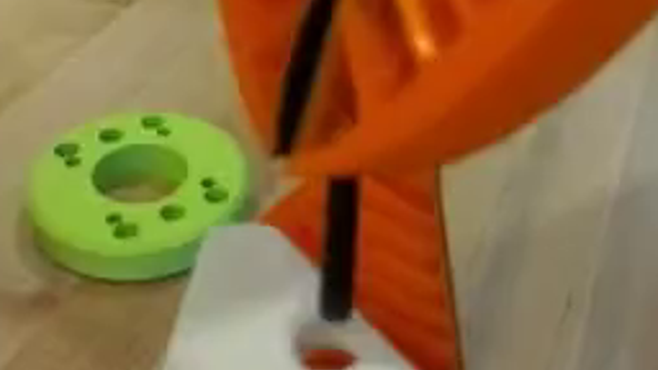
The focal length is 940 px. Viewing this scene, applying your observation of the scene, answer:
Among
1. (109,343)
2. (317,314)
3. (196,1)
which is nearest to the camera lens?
(317,314)

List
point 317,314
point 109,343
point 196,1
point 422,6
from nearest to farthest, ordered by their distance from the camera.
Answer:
point 422,6 → point 317,314 → point 109,343 → point 196,1

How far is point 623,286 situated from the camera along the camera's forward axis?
383mm

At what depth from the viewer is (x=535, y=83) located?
0.12m

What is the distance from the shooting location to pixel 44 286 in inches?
14.81

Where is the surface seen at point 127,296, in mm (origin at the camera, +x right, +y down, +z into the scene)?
(-76, 42, 374)

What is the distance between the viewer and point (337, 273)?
0.16 metres

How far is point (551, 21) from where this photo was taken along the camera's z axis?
113mm

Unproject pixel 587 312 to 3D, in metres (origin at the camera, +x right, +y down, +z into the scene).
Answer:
(0.104, 0.051, 0.371)

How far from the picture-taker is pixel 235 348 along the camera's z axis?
13.1 cm

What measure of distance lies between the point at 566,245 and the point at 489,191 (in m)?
0.04

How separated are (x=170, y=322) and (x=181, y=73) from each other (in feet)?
0.54

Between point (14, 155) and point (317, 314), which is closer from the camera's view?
point (317, 314)

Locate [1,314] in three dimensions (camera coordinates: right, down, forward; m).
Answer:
(-0.118, 0.047, 0.365)

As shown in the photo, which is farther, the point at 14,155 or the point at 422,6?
the point at 14,155

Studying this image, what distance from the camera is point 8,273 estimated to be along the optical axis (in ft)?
1.25

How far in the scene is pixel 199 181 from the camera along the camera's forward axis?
1.297 feet

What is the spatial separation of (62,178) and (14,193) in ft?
0.11

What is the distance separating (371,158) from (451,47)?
22 millimetres

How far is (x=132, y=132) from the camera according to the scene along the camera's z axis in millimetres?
417

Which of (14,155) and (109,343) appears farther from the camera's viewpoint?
(14,155)

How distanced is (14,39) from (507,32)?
431 mm

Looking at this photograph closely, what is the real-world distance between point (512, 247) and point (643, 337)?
6.7cm
